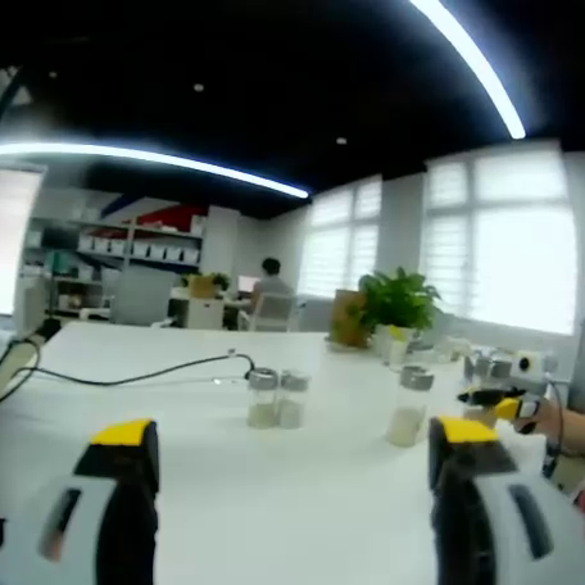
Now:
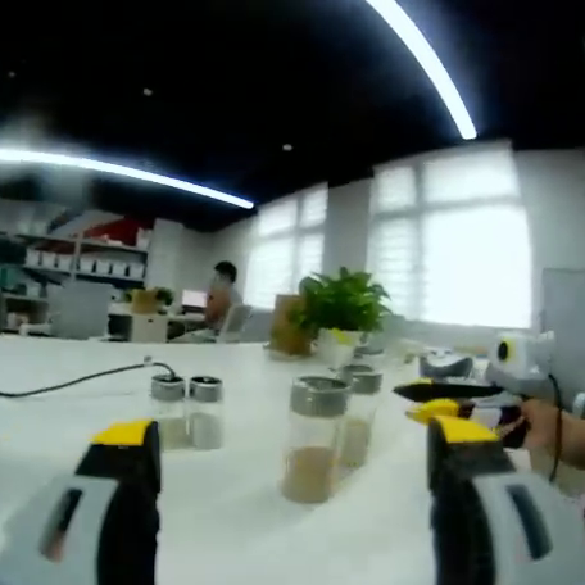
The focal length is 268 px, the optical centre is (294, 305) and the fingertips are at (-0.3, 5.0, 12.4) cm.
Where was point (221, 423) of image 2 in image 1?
[301, 409]
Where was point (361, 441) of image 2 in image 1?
[413, 428]
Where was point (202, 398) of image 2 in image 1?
[290, 387]
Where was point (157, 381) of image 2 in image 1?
[255, 373]
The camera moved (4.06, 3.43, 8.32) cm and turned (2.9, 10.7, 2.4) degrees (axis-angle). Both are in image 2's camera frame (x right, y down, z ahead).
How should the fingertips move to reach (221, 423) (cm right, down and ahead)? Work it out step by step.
Same point in image 1: (301, 409)
Lens distortion: too large to triangulate
Depth ≈ 31.3 cm
Right of the camera ≈ -9.5 cm
Down from the camera ≈ 15.4 cm
Offset = (right, down, depth) - fingertips = (-9.5, 15.4, 31.3) - (-0.3, 5.0, 12.4) = (-9.2, 10.4, 18.9) cm
Between the fingers? no
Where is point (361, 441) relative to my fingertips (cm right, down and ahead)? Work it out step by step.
Same point in image 1: (413, 428)
Lens distortion: too large to triangulate
Depth ≈ 28.5 cm
Right of the camera ≈ 8.0 cm
Down from the camera ≈ 16.5 cm
Offset = (right, down, depth) - fingertips = (8.0, 16.5, 28.5) - (-0.3, 5.0, 12.4) = (8.3, 11.5, 16.1) cm
Between the fingers? no
